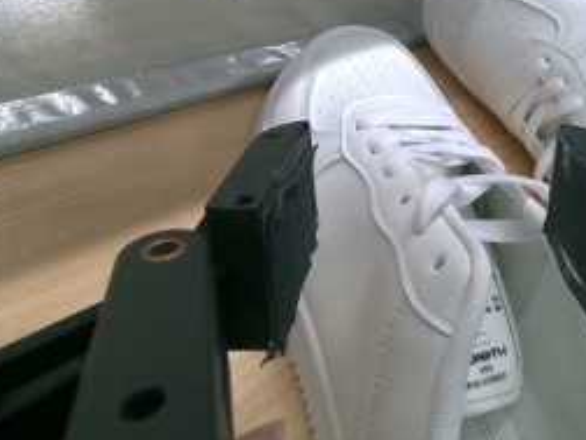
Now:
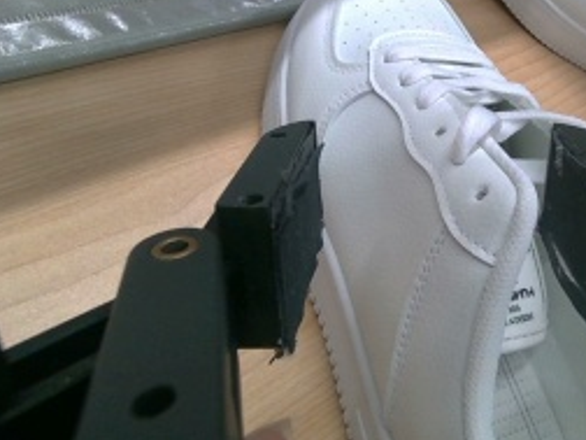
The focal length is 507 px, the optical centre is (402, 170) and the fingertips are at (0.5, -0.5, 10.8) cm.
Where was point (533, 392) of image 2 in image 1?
out of view
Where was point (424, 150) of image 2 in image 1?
[388, 218]
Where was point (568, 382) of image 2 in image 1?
[545, 438]
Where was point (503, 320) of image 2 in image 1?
[471, 383]
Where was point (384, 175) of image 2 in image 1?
[353, 241]
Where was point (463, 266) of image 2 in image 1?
[423, 336]
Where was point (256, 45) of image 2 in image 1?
[240, 110]
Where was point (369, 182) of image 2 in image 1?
[340, 248]
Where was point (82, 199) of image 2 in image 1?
[67, 271]
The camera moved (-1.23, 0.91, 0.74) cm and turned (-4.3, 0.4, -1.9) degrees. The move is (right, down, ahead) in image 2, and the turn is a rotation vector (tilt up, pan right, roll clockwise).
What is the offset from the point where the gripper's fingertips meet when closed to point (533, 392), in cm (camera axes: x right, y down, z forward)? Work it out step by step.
In image 1: out of view, so can't triangulate
Depth by eye ≈ 18.9 cm
Right of the camera = (x - centre x) * depth / focal length = (533 - 402) * 18.9 / 507 = 4.9 cm
Down from the camera = (y - centre y) * depth / focal length = (392 - 170) * 18.9 / 507 = 8.3 cm
Offset = (right, down, depth) - fingertips = (4.9, 8.3, 18.9) - (0.5, -0.5, 10.8) = (4.4, 8.8, 8.1) cm
Is that point where the fingertips would close? no
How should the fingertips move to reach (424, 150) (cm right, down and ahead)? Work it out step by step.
In image 1: (388, 218)
Lens distortion: small
Without the rotation = (388, 218) rotated by (4.3, -0.4, 1.9) degrees = (384, 179)
Disparity in x = 384 - 424 = -40 px
Pixels from centre = 384 - 402 = -18 px
Depth = (focal length * move right - pixels from centre * move ahead) / disparity = (507 * (-1.23) - (-18) * 0.74) / (-40) = (-623.61 - (-13.32)) / (-40) = -610.29 / (-40) = 15.3 cm
Right of the camera = (x - centre x) * depth / focal length = (424 - 402) * 15.3 / 507 = 0.7 cm
Down from the camera = (y - centre y) * depth / focal length = (150 - 170) * 15.3 / 507 = -0.6 cm
Offset = (right, down, depth) - fingertips = (0.7, -0.6, 15.3) - (0.5, -0.5, 10.8) = (0.2, -0.1, 4.5) cm
Is that point where the fingertips would close? no
